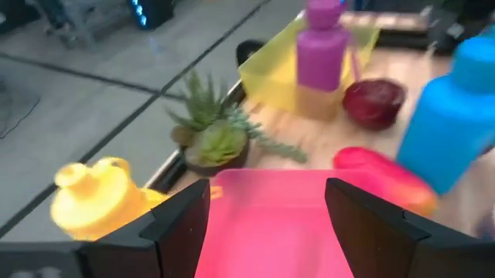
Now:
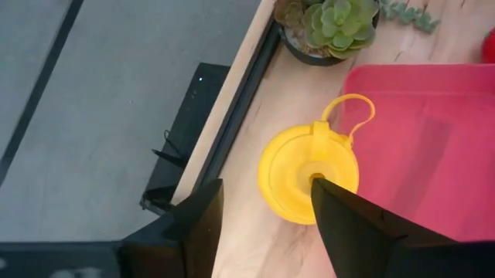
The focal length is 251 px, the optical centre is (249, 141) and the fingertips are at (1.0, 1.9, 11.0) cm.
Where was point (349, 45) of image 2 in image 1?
[220, 156]
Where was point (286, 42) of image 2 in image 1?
[184, 159]
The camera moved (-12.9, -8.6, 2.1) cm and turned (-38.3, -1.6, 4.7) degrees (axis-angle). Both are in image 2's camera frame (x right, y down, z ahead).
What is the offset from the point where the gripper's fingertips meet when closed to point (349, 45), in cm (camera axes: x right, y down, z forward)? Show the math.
Match in image 1: (220, 156)
Lens distortion: small
With the camera's turn undone = (220, 156) rotated by (38.3, 1.6, -4.7) degrees = (215, -31)
Disparity in x = 215 - 349 = -134 px
Pixels from centre = 215 - 249 = -34 px
Depth = (focal length * move right - pixels from centre * move ahead) / disparity = (251 * (-12.9) - (-34) * 2.1) / (-134) = (-3237.9 - (-71.4)) / (-134) = -3166.5 / (-134) = 23.6 cm
Right of the camera = (x - centre x) * depth / focal length = (349 - 249) * 23.6 / 251 = 9.4 cm
Down from the camera = (y - centre y) * depth / focal length = (45 - 141) * 23.6 / 251 = -9.0 cm
From the fingertips = (right, down, depth) - fingertips = (9.4, -9.0, 23.6) - (1.0, 1.9, 11.0) = (8.4, -10.9, 12.6) cm
Between the fingers? no
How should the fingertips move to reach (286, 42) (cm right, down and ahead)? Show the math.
Match in image 1: (184, 159)
Lens distortion: small
With the camera's turn undone = (184, 159) rotated by (38.3, 1.6, -4.7) degrees = (174, -22)
Disparity in x = 174 - 286 = -112 px
Pixels from centre = 174 - 249 = -75 px
Depth = (focal length * move right - pixels from centre * move ahead) / disparity = (251 * (-12.9) - (-75) * 2.1) / (-112) = (-3237.9 - (-157.5)) / (-112) = -3080.4 / (-112) = 27.5 cm
Right of the camera ≈ 4.1 cm
Down from the camera ≈ -11.0 cm
From the fingertips = (right, down, depth) - fingertips = (4.1, -11.0, 27.5) - (1.0, 1.9, 11.0) = (3.1, -12.9, 16.5) cm
Between the fingers? no
